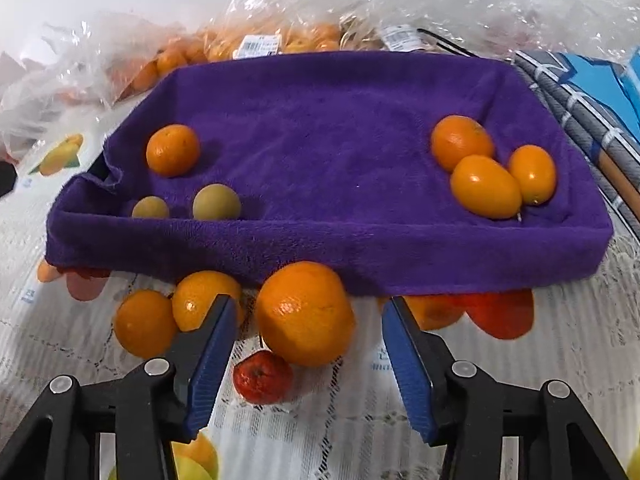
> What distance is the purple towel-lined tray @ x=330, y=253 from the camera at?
Roughly 14.3 cm from the viewpoint.
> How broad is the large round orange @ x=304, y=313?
I'd say 3.7 cm.
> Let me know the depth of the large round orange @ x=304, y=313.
Close to 11.8 cm.
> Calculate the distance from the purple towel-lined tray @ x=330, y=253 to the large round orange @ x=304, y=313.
It comes to 3.4 cm.
